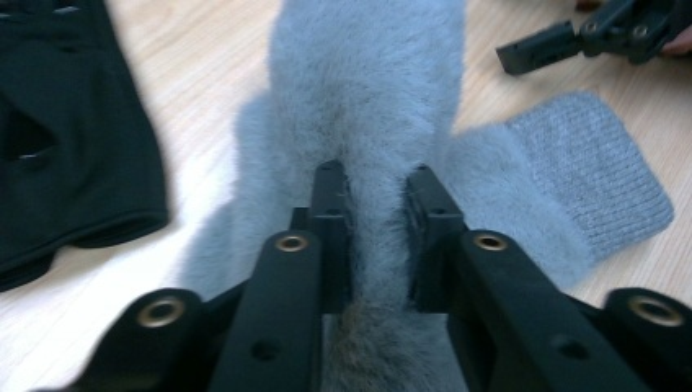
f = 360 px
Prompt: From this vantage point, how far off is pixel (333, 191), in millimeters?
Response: 92 mm.

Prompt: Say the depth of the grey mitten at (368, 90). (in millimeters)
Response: That's 108 mm.

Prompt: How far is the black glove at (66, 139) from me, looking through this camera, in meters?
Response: I'd estimate 0.169 m.

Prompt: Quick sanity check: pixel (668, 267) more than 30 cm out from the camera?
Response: No

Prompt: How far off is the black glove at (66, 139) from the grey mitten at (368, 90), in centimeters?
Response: Around 15.4 cm, point to point.

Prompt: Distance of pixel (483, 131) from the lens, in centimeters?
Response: I'd say 19.7 cm.

